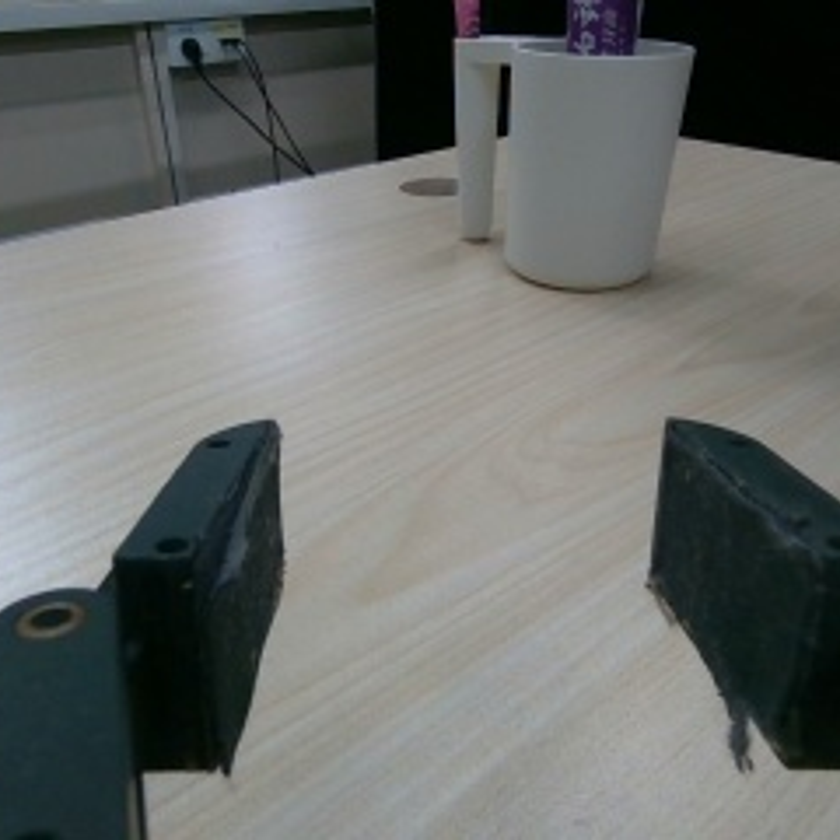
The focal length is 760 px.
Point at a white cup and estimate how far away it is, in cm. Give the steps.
Location: (596, 103)
Edge pixels: (567, 288), (573, 57)
Size in pixels = √((573 − 567)² + (288 − 57)²) = 231 px
Actual size ≈ 9.4 cm
Depth = focal length × actual size ÷ size in pixels = 760 × 9.4 ÷ 231 = 30.9 cm
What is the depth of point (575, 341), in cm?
29.9
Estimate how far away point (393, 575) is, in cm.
18.8
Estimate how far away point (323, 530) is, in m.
0.203
